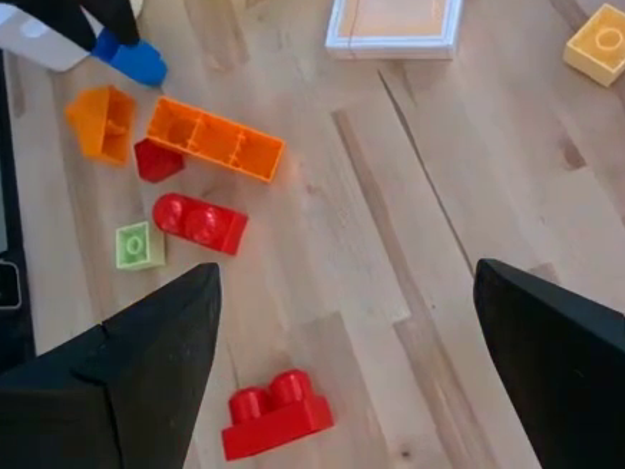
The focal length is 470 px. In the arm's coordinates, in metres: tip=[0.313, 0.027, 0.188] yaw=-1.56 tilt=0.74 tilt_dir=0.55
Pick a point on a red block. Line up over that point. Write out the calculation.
Red block: at (275, 415)
Where the gripper would land: (469, 315)
Offset right in the picture ≈ -0.111 m
Offset up in the picture ≈ -0.058 m
Picture right, in the arm's axes = (cos(yaw), sin(yaw)) = (cos(-1.56), sin(-1.56)) = (0.011, -1.000)
Picture up, in the arm's axes = (-sin(yaw), cos(yaw)) = (1.000, 0.011)
Move = offset right · picture right + offset up · picture up = -0.111 · (0.011, -1.000) + (-0.058) · (1.000, 0.011) = (-0.059, 0.110) m
Goal = tip + move = (0.313, 0.027) + (-0.059, 0.110) = (0.254, 0.137) m
Length of the move = √((-0.059)² + 0.110²) = 0.125 m
Already lined up (within 0.02 m)? 0.125 ≥ 0.02, so no
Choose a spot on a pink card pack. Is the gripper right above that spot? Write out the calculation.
Pink card pack: at (397, 7)
Where the gripper would land: (469, 315)
Offset right in the picture ≈ -0.028 m
Offset up in the picture ≈ 0.207 m
Picture right, in the arm's axes = (cos(yaw), sin(yaw)) = (cos(-1.56), sin(-1.56)) = (0.011, -1.000)
Picture up, in the arm's axes = (-sin(yaw), cos(yaw)) = (1.000, 0.011)
Move = offset right · picture right + offset up · picture up = -0.028 · (0.011, -1.000) + 0.207 · (1.000, 0.011) = (0.207, 0.030) m
Goal = tip + move = (0.313, 0.027) + (0.207, 0.030) = (0.520, 0.057) m
Length of the move = √(0.207² + 0.030²) = 0.209 m
Lined up (within 0.02 m)? 0.209 ≥ 0.02, so no
